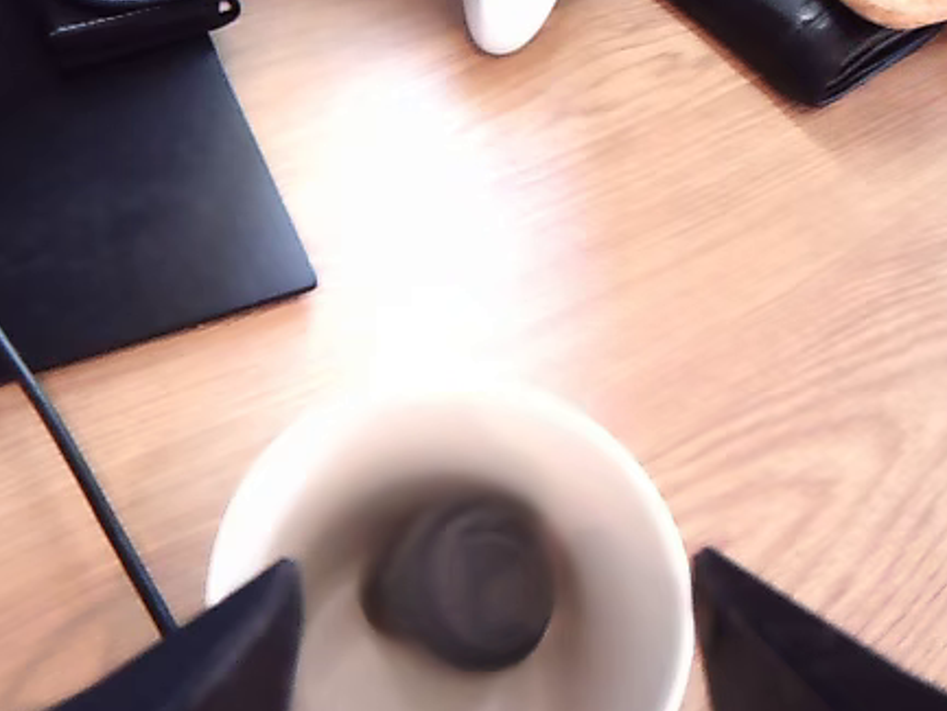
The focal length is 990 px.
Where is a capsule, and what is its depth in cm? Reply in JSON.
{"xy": [460, 583], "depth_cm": 21.3}
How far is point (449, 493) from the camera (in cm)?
21.5
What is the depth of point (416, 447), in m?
0.202
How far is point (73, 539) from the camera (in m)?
0.249
